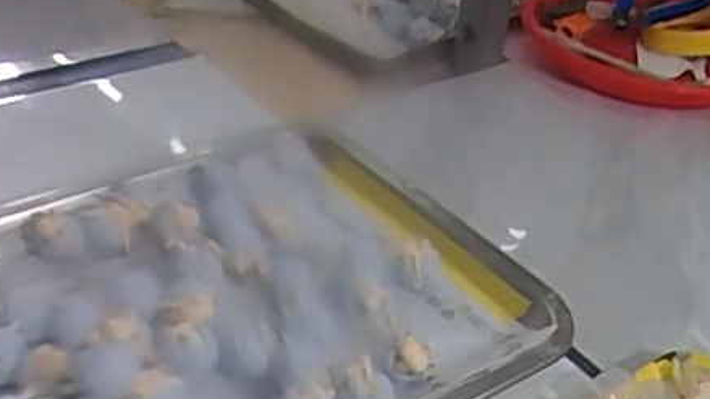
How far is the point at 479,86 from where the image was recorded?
76.0 cm

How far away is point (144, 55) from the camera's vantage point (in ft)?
2.468

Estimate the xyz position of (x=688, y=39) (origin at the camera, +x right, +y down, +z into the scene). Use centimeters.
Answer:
(29.6, -14.2, 84.0)

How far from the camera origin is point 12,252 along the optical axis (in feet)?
1.714

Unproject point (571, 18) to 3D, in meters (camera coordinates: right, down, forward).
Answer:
(0.198, -0.165, 0.862)

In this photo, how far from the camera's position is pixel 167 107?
2.454ft

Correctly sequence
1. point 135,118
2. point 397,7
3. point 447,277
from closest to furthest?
point 447,277 → point 135,118 → point 397,7

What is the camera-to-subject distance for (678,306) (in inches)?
21.87

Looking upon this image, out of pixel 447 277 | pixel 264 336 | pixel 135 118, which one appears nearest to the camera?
pixel 264 336

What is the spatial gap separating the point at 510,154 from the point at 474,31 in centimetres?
15.6

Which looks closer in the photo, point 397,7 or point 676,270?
point 676,270

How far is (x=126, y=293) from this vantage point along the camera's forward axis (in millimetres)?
489

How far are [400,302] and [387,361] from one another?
0.071 m

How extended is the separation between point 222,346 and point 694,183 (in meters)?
0.379

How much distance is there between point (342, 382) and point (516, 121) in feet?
1.075

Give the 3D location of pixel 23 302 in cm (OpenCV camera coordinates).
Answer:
(-16.8, 5.2, 46.4)

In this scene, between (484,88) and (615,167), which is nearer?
(615,167)

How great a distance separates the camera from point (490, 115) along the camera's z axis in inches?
28.33

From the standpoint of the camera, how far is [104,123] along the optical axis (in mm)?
736

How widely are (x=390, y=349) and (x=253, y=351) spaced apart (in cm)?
6.9

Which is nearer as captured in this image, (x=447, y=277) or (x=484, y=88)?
(x=447, y=277)

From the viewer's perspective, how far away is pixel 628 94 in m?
0.771

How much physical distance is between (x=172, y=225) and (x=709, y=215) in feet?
1.175
